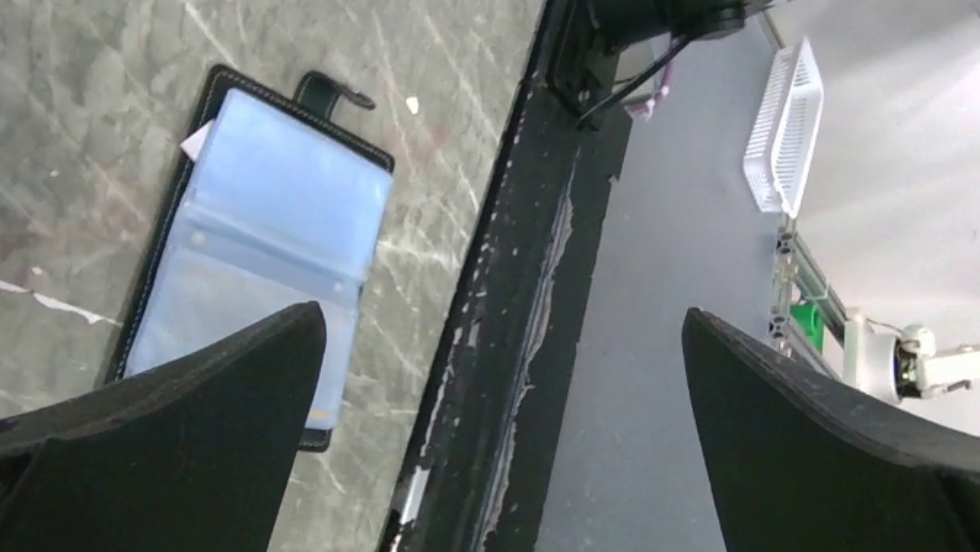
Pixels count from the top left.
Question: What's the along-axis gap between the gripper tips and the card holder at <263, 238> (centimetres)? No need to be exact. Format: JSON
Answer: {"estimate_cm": 10}

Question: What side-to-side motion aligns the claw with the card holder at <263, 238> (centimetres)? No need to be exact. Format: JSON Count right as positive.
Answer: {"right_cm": -11}

